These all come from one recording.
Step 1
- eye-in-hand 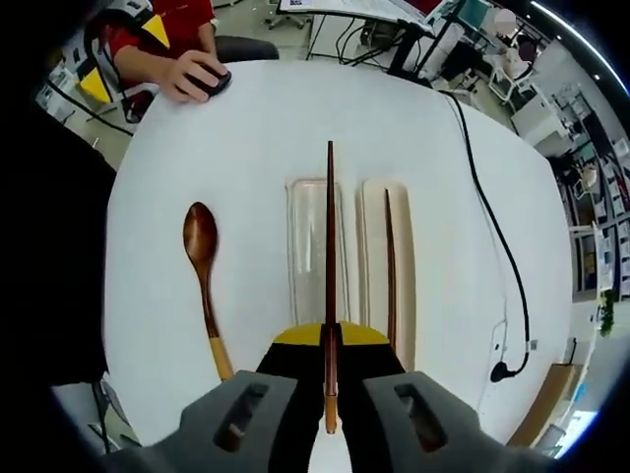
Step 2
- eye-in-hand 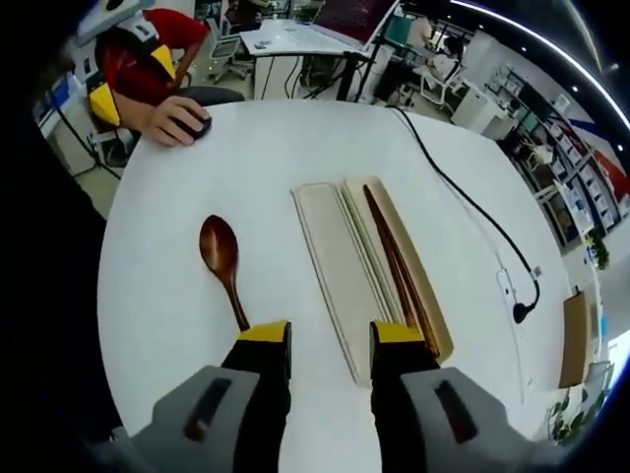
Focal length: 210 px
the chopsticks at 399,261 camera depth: 22cm.
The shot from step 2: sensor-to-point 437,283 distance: 23cm.
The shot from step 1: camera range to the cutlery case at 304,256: 20cm.
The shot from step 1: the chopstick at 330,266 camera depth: 13cm.
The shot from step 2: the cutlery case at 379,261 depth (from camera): 22cm.
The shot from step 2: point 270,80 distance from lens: 146cm.
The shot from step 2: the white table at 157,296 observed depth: 15cm.
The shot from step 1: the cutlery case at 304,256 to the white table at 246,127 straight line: 18cm.
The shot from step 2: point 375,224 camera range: 24cm.
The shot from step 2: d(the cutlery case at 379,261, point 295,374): 14cm.
